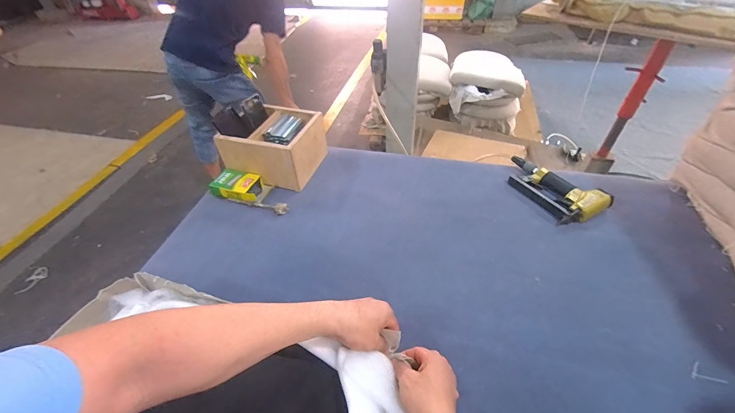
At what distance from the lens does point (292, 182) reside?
83.2cm

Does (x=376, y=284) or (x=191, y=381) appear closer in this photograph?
(x=191, y=381)

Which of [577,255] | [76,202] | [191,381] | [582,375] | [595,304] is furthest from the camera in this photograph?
[76,202]

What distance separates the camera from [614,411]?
1.545 feet

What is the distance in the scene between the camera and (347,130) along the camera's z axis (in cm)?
262.7

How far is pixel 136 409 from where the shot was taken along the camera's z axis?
0.304m

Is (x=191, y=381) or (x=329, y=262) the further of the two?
(x=329, y=262)

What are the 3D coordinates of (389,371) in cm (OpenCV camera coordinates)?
(3.1, 23.4, 45.6)

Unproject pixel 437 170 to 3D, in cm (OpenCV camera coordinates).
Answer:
(19.3, -9.8, 88.1)

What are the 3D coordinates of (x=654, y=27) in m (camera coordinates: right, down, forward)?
(0.802, -0.501, 0.898)

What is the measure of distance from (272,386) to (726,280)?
848mm

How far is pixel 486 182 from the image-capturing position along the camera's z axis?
0.850 metres

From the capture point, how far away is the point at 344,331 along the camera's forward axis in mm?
434

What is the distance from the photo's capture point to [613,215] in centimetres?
75.0

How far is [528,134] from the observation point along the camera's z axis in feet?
7.318

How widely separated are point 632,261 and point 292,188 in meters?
0.778

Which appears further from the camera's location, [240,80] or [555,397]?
[240,80]

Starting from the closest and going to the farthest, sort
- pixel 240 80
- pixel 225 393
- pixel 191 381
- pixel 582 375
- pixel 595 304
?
1. pixel 191 381
2. pixel 225 393
3. pixel 582 375
4. pixel 595 304
5. pixel 240 80

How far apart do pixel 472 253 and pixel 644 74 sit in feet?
3.601

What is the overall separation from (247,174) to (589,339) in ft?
2.651

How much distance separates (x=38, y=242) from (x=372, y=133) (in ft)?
6.772

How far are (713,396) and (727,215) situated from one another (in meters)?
0.370

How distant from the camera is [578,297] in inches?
23.69
